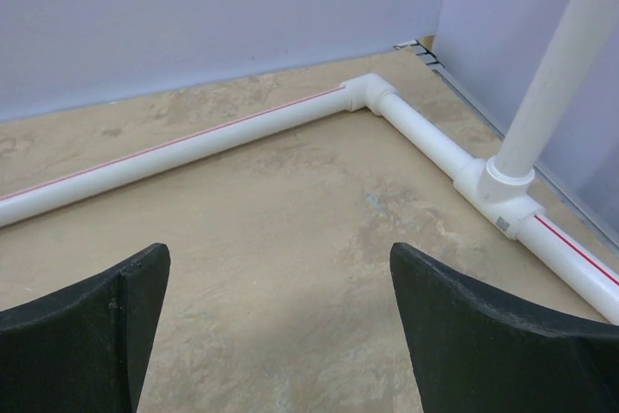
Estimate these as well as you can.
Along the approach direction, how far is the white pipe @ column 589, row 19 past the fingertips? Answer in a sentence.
Depth-wise, along the approach, the white pipe @ column 589, row 19 lies in front of the fingers by 11.9 cm.
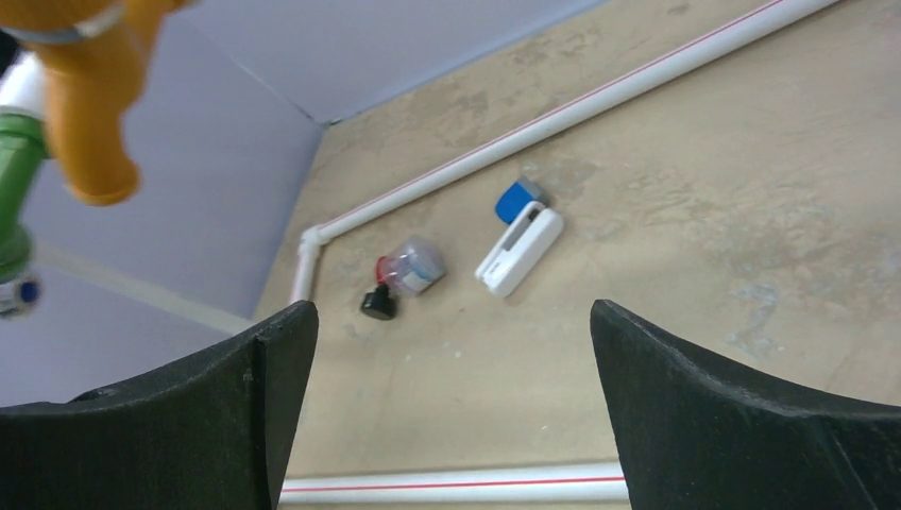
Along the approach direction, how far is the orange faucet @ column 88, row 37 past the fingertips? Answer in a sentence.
Depth-wise, along the approach, the orange faucet @ column 88, row 37 lies in front of the fingers by 4.7 cm.
